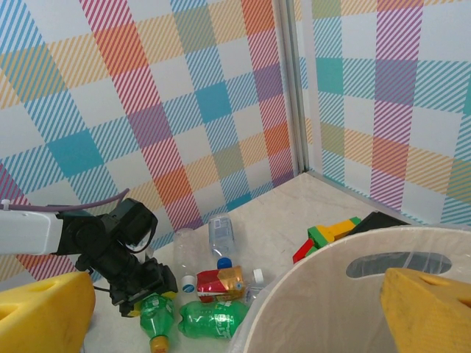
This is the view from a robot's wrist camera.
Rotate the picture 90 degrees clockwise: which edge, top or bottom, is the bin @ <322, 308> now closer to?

bottom

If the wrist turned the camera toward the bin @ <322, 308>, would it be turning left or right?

right

